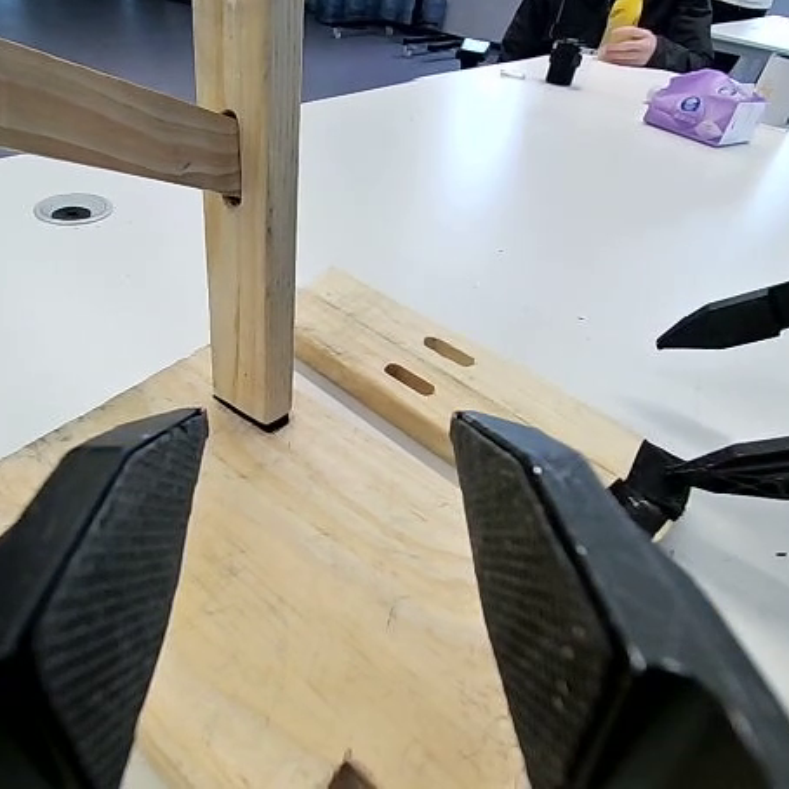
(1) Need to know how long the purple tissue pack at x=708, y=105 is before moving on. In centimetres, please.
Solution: 14.6 centimetres
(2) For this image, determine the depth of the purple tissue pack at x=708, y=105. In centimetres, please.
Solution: 70.1 centimetres
